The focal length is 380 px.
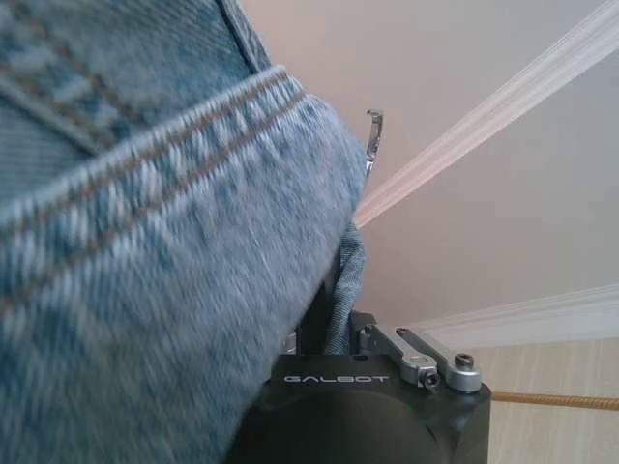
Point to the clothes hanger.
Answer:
(372, 145)

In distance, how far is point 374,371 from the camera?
12.4cm
